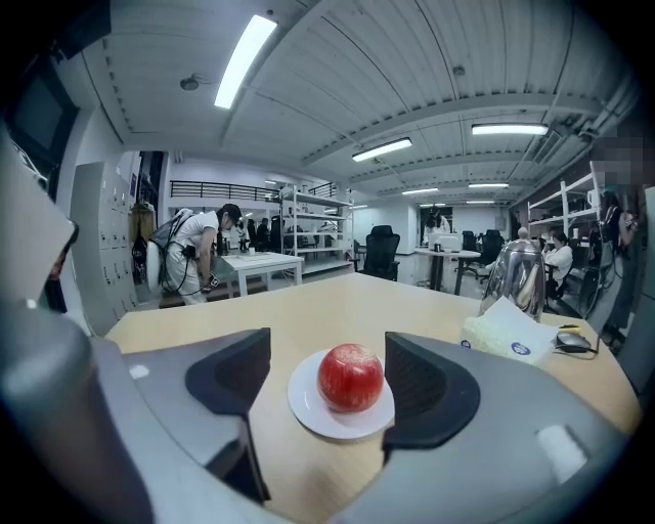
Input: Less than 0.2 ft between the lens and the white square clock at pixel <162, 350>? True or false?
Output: I can't find the white square clock in this picture.
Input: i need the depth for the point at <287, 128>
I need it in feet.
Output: Its depth is about 7.2 ft.
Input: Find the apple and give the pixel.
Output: <350, 377>
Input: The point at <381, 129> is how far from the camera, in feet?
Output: Roughly 6.6 ft.
